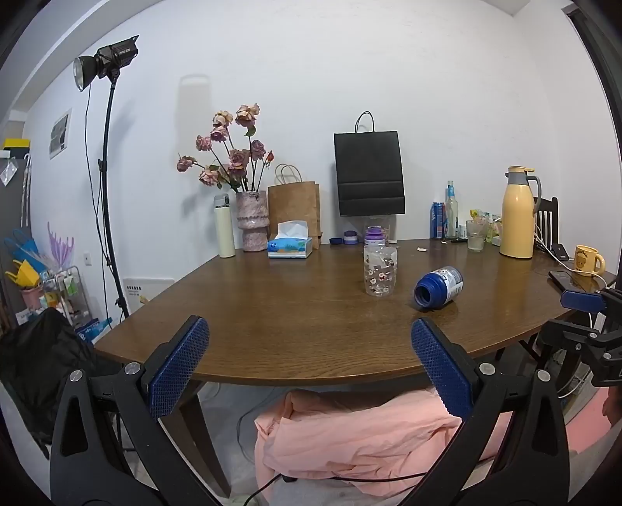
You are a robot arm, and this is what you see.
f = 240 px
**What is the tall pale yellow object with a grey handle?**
A jug or thermal pitcher

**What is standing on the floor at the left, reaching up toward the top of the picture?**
A black lamp on a stand

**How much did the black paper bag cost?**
The photo doesn't show what the black bag cost, so I can't tell.

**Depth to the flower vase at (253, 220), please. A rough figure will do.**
It's roughly 91 cm from the lens.

